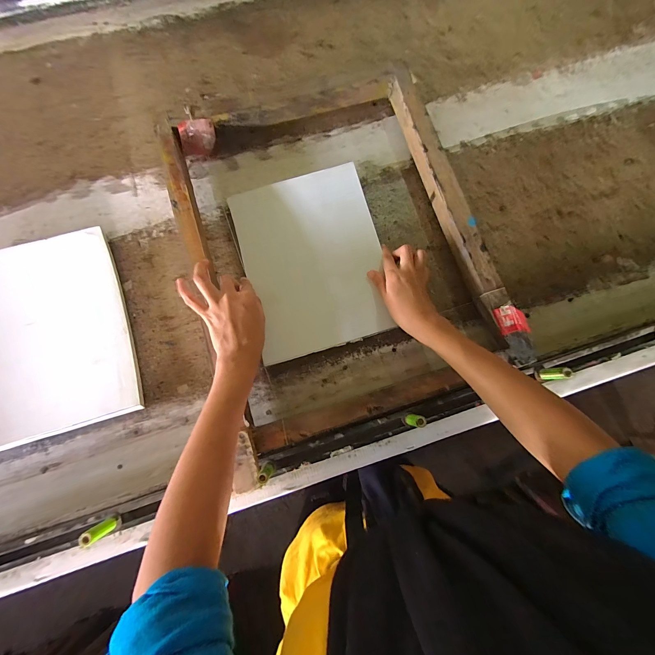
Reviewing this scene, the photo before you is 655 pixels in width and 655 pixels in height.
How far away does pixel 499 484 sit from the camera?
116.8 centimetres

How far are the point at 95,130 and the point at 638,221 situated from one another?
35.40 inches

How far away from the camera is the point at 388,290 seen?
420 mm

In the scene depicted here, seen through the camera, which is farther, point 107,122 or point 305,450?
point 107,122

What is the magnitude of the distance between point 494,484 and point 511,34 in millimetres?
1322

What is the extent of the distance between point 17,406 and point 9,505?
125mm

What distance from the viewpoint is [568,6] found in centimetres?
60.7

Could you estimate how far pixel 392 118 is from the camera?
52.3cm

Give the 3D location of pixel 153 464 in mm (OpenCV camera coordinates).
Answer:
(-228, 180, 408)

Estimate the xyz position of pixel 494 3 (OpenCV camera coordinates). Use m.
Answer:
(0.318, -0.618, 0.593)

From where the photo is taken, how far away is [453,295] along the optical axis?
0.469m

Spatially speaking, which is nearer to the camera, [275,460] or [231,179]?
[275,460]

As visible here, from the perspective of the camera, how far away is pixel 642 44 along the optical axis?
57.7 centimetres

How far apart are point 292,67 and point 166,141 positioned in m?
0.269

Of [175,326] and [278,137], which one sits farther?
[278,137]

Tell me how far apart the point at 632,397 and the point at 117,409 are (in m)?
1.824

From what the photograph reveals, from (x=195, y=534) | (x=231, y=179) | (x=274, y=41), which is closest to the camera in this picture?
(x=195, y=534)

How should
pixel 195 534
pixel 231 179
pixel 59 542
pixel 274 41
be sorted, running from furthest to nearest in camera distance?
pixel 274 41 > pixel 231 179 > pixel 59 542 > pixel 195 534

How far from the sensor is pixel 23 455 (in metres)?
0.408

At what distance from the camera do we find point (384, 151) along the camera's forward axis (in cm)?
51.7

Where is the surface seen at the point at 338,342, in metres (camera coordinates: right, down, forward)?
(0.015, 0.021, 0.442)

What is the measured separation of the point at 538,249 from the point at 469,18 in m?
0.474

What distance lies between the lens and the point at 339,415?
0.384 meters
